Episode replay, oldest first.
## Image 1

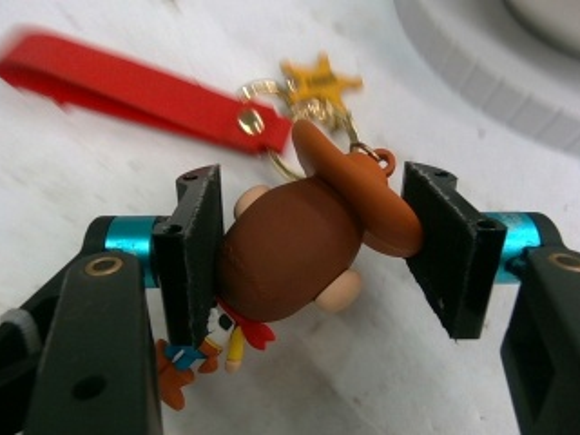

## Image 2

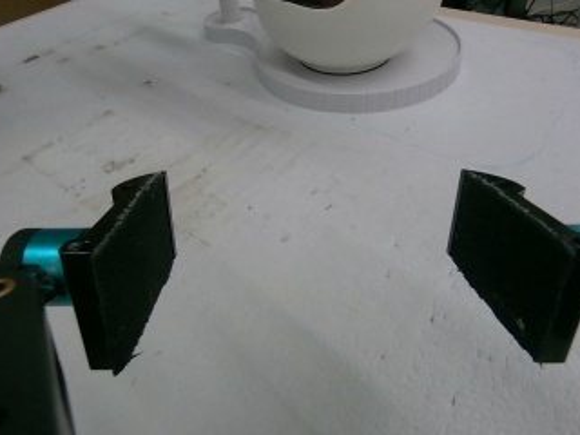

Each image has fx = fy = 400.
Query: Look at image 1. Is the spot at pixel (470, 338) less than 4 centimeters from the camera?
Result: no
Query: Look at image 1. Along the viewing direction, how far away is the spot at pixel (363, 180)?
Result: ~8.3 centimeters
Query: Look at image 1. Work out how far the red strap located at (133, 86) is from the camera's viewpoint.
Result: ~12.7 centimeters
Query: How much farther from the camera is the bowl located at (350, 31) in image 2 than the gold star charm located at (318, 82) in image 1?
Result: 10.9 centimeters
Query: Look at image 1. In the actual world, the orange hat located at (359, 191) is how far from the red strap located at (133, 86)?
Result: ~8.7 centimeters
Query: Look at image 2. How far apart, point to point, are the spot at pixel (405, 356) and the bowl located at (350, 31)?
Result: ~19.6 centimeters
